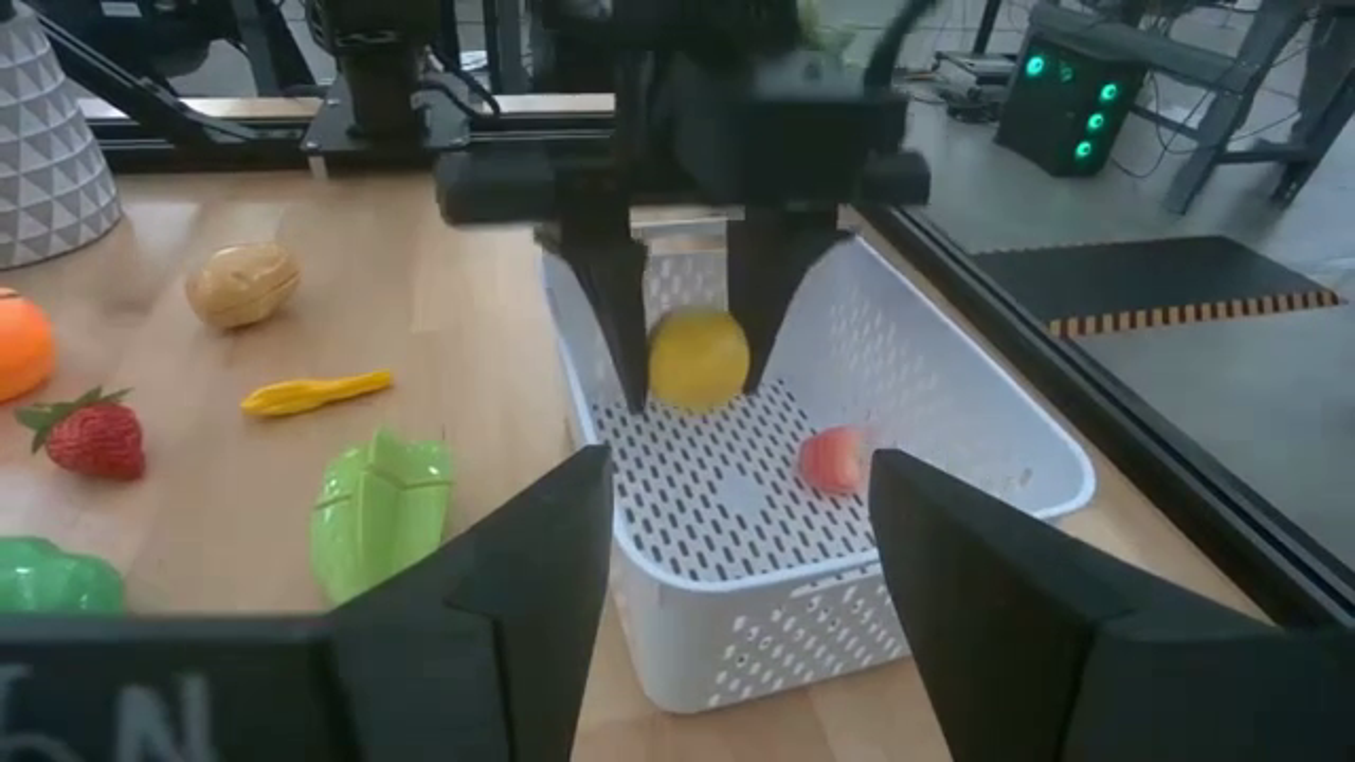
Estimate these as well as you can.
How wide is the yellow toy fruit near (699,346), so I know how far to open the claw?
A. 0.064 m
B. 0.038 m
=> B
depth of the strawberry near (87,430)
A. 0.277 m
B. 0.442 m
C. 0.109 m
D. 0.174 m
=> A
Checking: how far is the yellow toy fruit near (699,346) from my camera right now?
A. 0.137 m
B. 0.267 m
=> B
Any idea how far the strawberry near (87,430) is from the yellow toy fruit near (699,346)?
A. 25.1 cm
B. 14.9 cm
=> A
